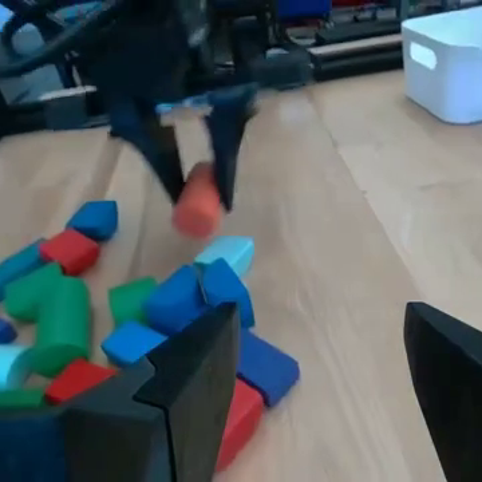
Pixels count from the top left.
Input: To check whether a tray fits between them, you run a ruler from the red block at <71, 248> toward the small blue block at <268, 368>. Which way in the picture does it point, right or left?
Output: right
Input: Wedging a spacer between the red block at <71, 248> and the small blue block at <268, 368>, should it be placed just right or left of the red block at <71, 248> in the image?
Output: right
